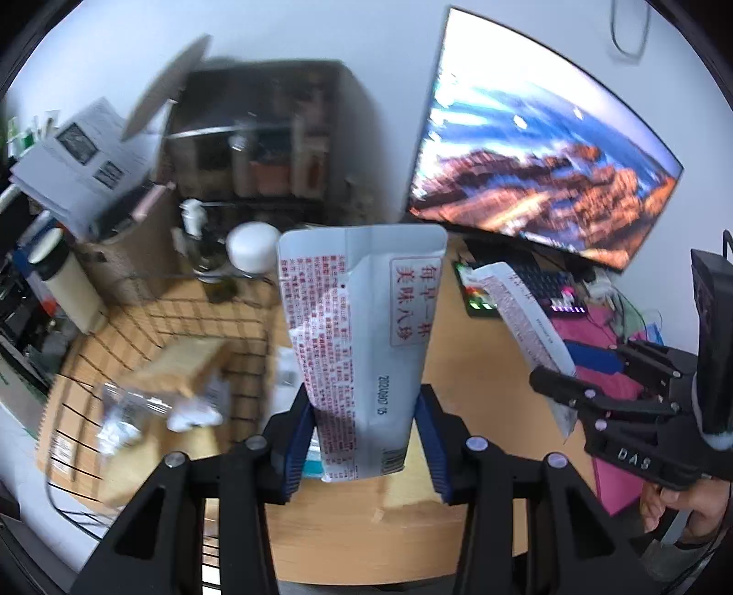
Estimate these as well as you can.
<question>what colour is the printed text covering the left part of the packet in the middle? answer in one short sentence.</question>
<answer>the text there is red.</answer>
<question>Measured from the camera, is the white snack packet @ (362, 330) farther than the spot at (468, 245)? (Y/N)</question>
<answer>N.</answer>
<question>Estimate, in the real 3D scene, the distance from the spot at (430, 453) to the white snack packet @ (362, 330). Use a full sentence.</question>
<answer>The straight-line distance between the spot at (430, 453) and the white snack packet @ (362, 330) is 49 mm.</answer>
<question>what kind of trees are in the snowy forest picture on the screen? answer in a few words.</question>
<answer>no forest, it shows a rocky coast</answer>
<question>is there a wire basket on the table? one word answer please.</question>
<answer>yes</answer>
